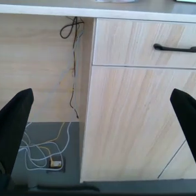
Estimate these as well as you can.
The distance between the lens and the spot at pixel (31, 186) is 1009 millimetres.
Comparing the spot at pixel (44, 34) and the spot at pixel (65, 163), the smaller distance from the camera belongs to the spot at pixel (44, 34).
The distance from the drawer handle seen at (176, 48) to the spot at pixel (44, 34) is 671 millimetres.
